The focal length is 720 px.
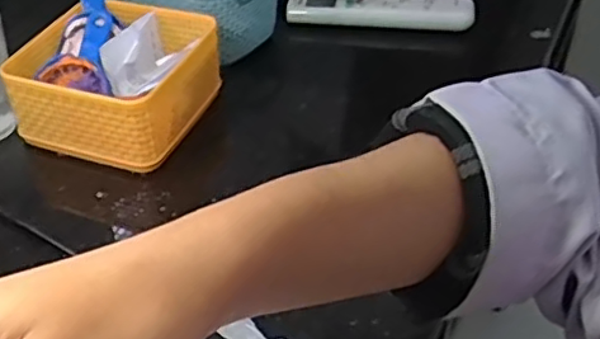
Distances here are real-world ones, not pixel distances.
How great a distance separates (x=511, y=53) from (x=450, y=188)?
465 millimetres

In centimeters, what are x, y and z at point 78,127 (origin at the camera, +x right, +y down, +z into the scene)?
(-16.1, -3.0, 50.9)

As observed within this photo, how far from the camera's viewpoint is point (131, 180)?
0.521 metres

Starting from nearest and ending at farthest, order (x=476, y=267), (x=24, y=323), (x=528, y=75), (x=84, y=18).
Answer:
(x=24, y=323) → (x=476, y=267) → (x=528, y=75) → (x=84, y=18)

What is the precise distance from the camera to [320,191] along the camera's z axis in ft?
0.805

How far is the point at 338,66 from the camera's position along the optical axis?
0.758 meters

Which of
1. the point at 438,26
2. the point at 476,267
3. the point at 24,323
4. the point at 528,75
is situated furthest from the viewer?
the point at 438,26

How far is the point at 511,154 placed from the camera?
29.8 cm

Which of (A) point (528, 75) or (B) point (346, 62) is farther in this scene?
(B) point (346, 62)

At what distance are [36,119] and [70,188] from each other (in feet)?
0.194

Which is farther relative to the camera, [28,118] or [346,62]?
[346,62]

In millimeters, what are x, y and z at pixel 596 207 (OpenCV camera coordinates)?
(118, 15, 305)

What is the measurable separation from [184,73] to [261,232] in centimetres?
32.3

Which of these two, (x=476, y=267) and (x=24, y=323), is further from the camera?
(x=476, y=267)

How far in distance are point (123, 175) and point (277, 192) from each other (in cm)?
30.8

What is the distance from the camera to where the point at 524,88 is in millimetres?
321

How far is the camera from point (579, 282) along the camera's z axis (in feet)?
1.070

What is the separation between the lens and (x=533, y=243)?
0.999 ft

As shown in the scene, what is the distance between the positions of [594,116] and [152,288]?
21.8cm

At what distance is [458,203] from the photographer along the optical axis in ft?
0.951

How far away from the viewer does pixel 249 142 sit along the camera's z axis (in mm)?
572

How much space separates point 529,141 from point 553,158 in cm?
1.1

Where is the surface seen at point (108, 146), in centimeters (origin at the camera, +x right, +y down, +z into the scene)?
(-13.9, -1.7, 51.1)
